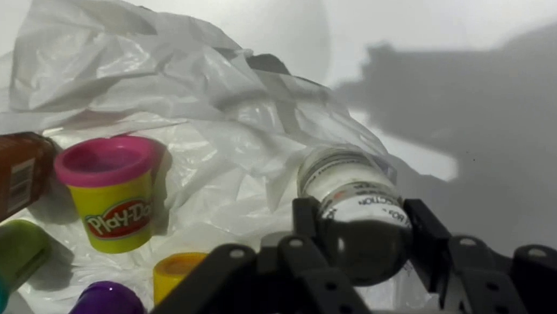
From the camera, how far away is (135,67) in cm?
21.1

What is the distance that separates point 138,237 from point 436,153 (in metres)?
0.179

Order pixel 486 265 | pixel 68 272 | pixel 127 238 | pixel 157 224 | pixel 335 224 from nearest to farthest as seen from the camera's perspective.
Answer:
pixel 486 265
pixel 335 224
pixel 127 238
pixel 157 224
pixel 68 272

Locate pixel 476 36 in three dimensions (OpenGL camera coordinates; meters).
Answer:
(0.102, 0.062, -0.203)

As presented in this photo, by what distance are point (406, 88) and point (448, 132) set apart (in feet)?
0.115

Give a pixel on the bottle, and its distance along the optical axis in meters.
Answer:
[363,205], 0.150 meters

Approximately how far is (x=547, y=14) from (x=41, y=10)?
260 millimetres

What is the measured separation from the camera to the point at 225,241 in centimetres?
25.0

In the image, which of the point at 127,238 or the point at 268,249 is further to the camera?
the point at 127,238

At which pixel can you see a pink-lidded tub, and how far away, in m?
(108, 194), 0.207 m

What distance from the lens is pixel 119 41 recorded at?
0.209 meters

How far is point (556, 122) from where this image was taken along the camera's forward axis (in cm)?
21.1

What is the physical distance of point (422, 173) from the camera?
23.0 centimetres

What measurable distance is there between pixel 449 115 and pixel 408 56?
1.58 inches

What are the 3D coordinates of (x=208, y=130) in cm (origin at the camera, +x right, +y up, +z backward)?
(-3.9, 1.5, -22.4)

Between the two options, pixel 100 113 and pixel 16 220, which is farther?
pixel 16 220

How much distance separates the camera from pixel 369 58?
0.213 metres

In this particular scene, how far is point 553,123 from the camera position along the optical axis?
8.33 inches

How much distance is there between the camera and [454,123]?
0.716 feet
